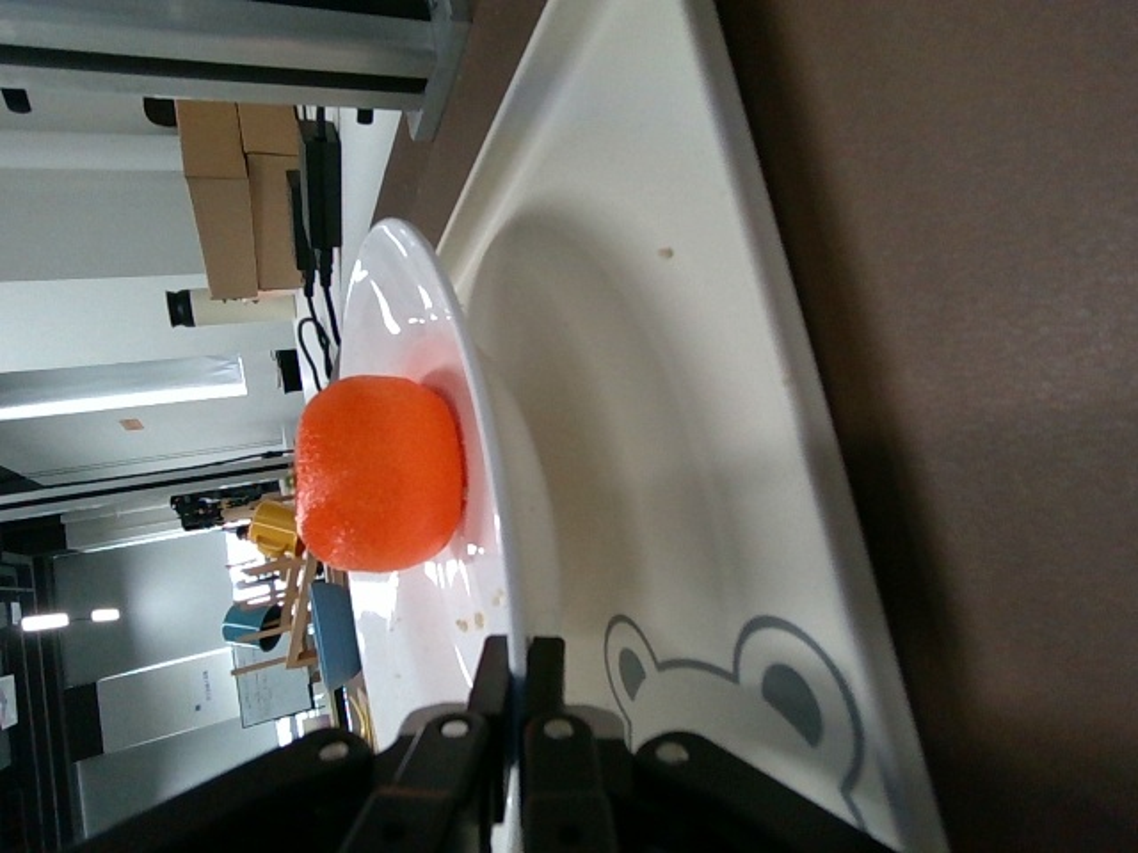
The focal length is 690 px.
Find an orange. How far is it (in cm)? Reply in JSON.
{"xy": [377, 436], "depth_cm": 21.1}
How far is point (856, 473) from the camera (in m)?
0.117
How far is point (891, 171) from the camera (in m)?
0.101
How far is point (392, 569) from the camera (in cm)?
22.3
